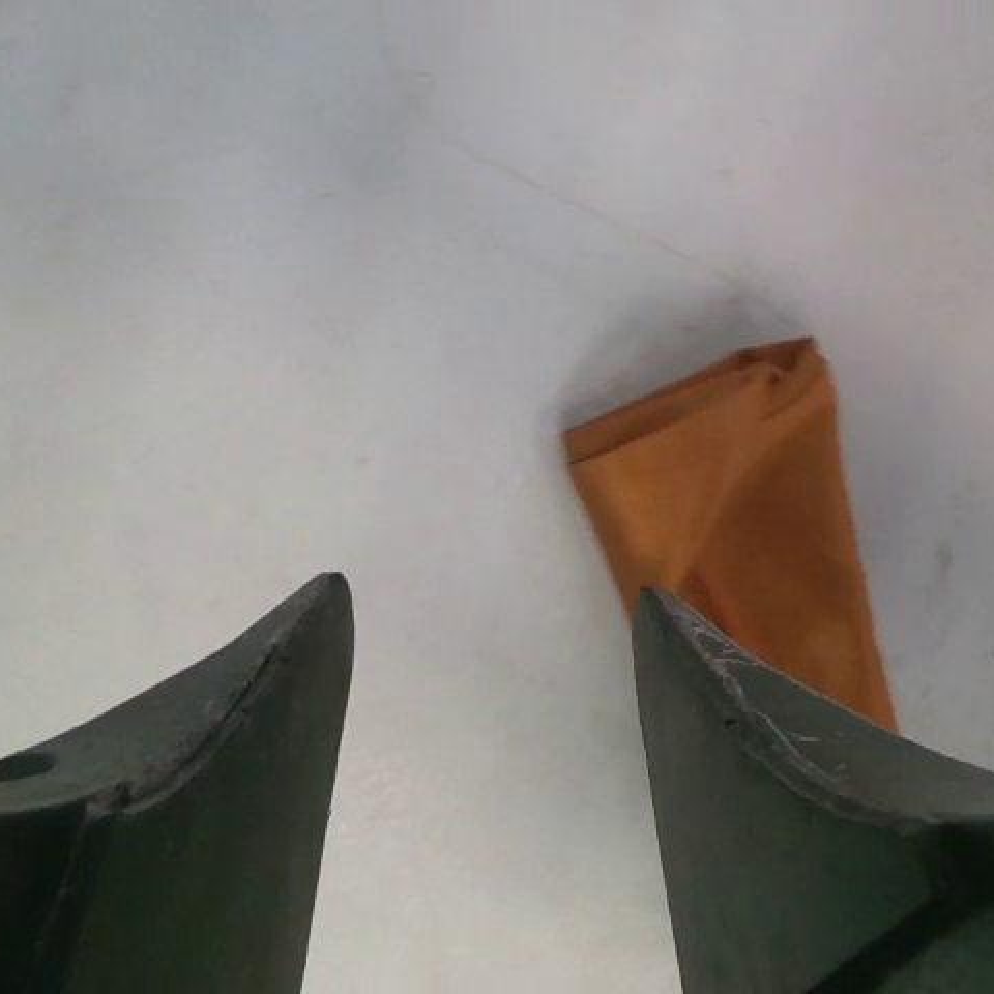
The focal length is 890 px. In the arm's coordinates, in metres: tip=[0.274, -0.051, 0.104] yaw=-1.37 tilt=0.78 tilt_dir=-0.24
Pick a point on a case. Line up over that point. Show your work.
Case: at (732, 508)
Where the gripper would land: (347, 504)
Gap right in the picture: about 0.116 m
Gap up in the picture: about -0.008 m
Picture right, in the arm's axes = (cos(yaw), sin(yaw)) = (cos(-1.37), sin(-1.37)) = (0.199, -0.980)
Picture up, in the arm's axes = (-sin(yaw), cos(yaw)) = (0.980, 0.199)
Move = gap right * picture right + gap up * picture up = 0.116 * (0.199, -0.980) + (-0.008) * (0.980, 0.199) = (0.015, -0.115) m
Goal = tip + move = (0.274, -0.051) + (0.015, -0.115) = (0.289, -0.166) m
Distance to move = sqrt(0.015^2 + (-0.115)^2) = 0.116 m
Lined up already (within 0.02 m)? 0.116 >= 0.02, so no
